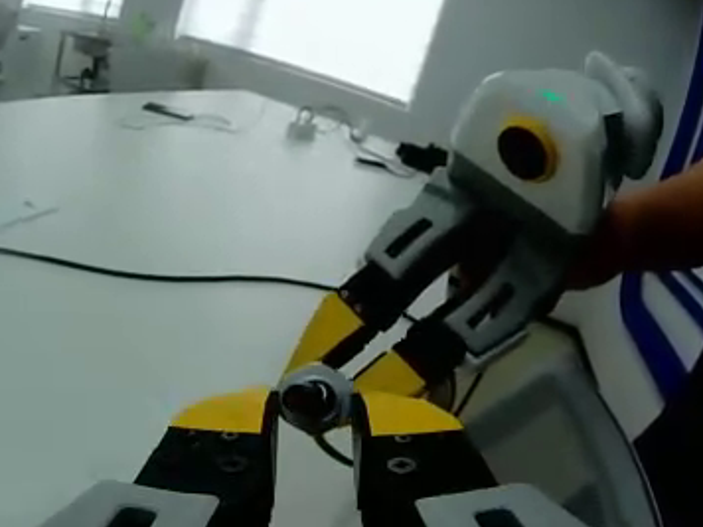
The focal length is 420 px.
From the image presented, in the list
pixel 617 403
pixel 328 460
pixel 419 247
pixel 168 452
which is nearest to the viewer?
pixel 168 452

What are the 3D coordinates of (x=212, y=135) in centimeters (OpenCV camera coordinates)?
(-40.0, -36.5, 111.5)

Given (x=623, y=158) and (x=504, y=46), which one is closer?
(x=623, y=158)

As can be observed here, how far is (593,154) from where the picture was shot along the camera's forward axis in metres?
0.133

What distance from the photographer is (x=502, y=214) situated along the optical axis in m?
0.184

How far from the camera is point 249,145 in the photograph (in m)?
1.150

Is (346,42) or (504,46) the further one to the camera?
(346,42)

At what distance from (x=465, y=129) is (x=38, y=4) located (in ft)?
15.897

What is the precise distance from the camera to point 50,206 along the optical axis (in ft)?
1.674

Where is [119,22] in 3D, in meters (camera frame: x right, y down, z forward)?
(-1.884, -1.922, 2.602)

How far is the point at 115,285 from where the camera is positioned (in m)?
0.440

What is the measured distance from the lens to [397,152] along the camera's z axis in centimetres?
167.2

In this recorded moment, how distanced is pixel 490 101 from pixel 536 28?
2.332 m

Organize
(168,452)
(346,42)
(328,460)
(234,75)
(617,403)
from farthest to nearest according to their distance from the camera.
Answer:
(234,75) > (346,42) > (617,403) > (328,460) > (168,452)

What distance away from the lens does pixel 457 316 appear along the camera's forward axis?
0.553ft

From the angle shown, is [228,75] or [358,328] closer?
[358,328]

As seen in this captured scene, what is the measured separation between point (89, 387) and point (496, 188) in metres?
0.355

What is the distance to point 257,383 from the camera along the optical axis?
403mm

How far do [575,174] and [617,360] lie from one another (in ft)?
7.269

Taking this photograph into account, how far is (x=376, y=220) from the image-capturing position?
37.01 inches

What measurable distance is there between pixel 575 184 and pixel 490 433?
0.290 m

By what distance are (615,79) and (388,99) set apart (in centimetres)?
234.3

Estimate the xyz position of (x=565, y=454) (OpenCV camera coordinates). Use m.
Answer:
(0.173, 0.159, 0.281)
